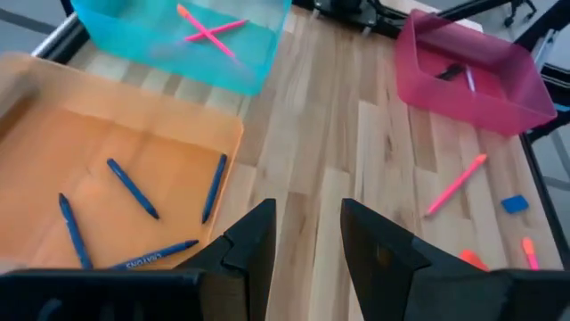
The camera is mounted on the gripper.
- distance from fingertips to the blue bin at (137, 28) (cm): 36.4
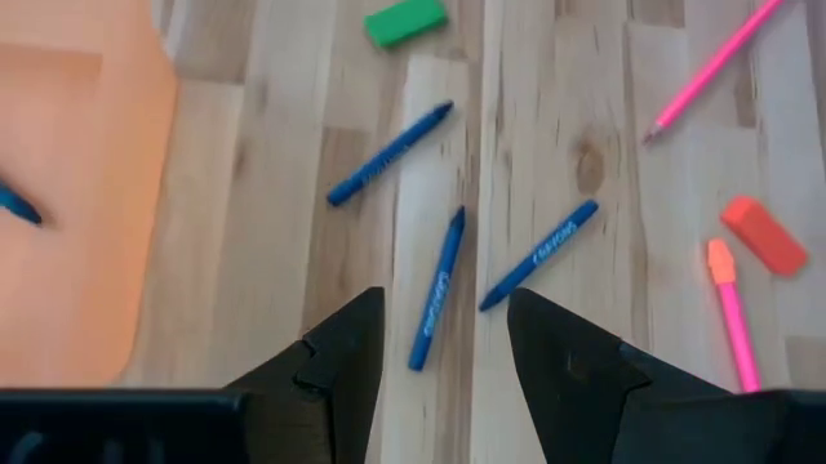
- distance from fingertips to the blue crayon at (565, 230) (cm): 14.0
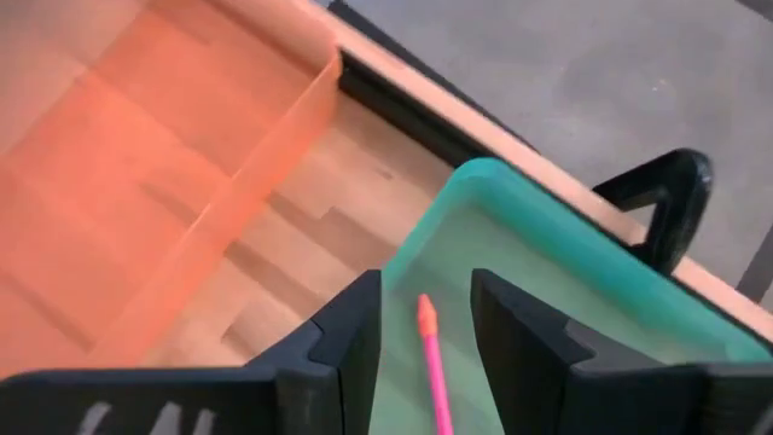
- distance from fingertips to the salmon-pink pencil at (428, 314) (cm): 14.5
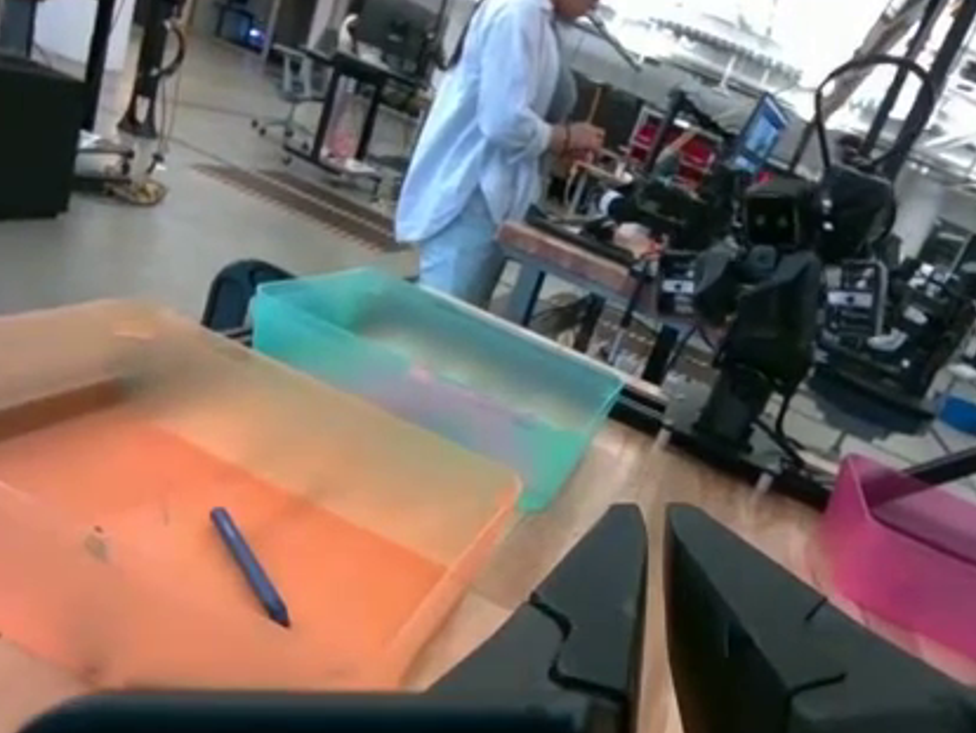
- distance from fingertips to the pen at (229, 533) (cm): 32.8
